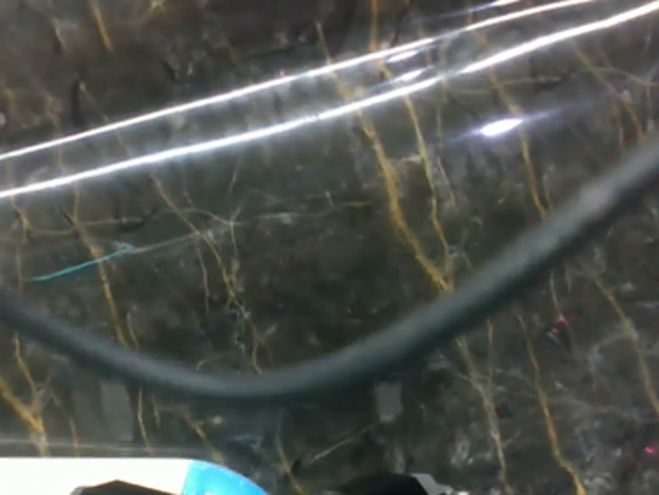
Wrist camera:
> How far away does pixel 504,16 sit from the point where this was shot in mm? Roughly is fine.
272 millimetres
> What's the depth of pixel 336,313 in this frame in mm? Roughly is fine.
267 millimetres
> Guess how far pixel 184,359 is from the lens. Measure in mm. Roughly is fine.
263 millimetres
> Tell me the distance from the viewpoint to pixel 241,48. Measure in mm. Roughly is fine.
265 millimetres
